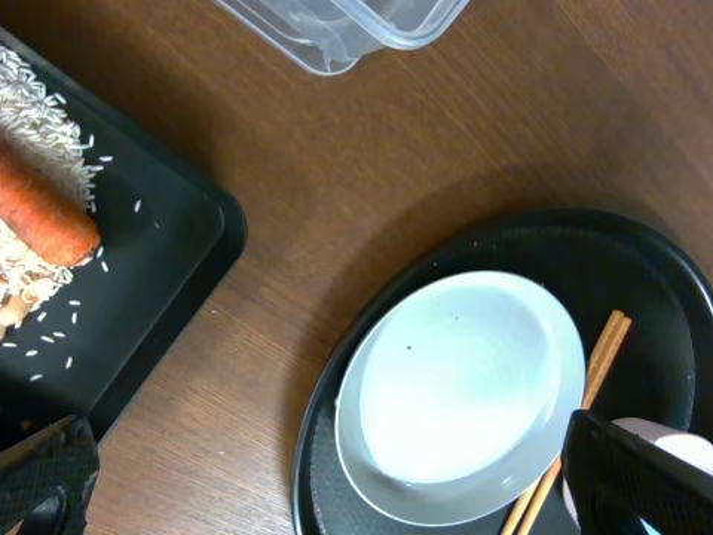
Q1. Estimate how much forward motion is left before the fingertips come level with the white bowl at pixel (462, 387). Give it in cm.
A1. approximately 20.1 centimetres

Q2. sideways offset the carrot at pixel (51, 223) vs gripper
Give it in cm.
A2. 13.3 centimetres left

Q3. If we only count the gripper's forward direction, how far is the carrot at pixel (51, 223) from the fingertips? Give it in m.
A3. approximately 0.142 metres

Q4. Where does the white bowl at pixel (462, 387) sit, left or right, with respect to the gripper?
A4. right

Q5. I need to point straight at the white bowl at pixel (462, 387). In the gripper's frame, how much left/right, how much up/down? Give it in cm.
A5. 9.2 centimetres right, 15.4 centimetres down

